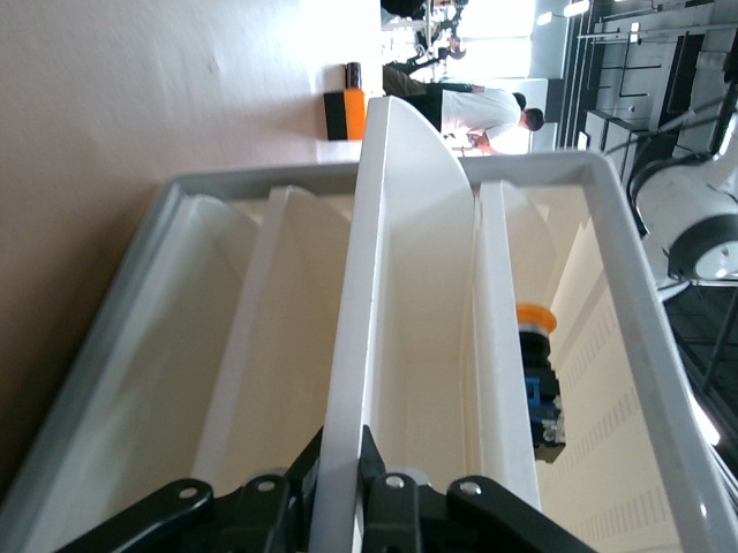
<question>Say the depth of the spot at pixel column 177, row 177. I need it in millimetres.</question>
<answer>Its depth is about 302 mm.</answer>
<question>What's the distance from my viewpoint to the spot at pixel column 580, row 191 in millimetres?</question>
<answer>It's about 276 mm away.</answer>
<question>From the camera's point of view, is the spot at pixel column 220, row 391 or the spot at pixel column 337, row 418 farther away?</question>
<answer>The spot at pixel column 220, row 391 is the farther one.</answer>
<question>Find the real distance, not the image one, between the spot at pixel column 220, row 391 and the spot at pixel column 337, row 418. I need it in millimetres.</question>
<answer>Just about 95 mm.</answer>
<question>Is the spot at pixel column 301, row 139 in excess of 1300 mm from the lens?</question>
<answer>No</answer>
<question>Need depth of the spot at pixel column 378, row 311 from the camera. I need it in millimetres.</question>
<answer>Close to 254 mm.</answer>
